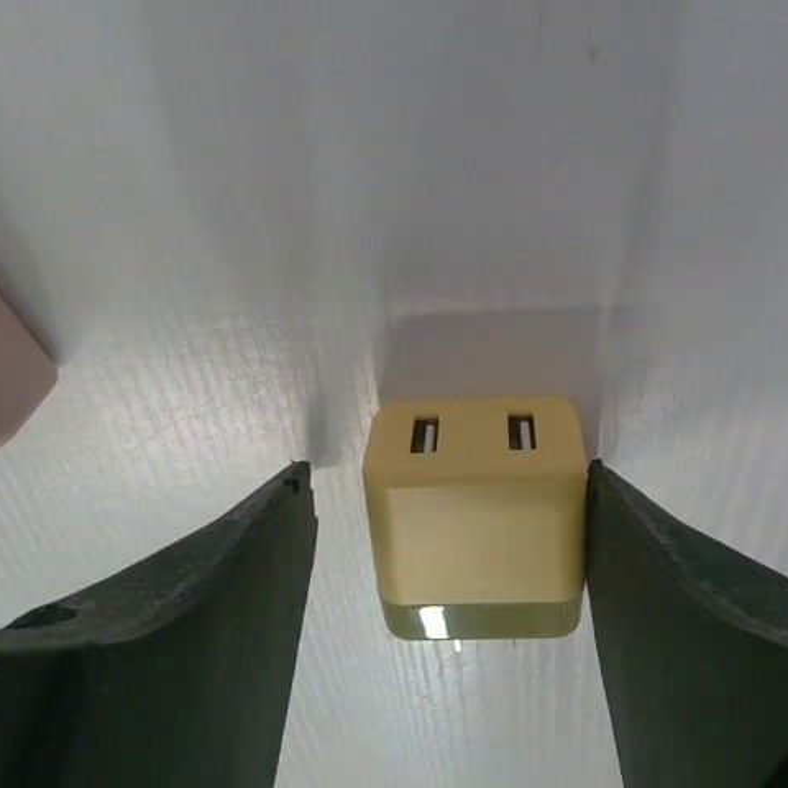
the yellow plug - width:
3.8 cm.
the yellow plug depth estimate:
12.6 cm.
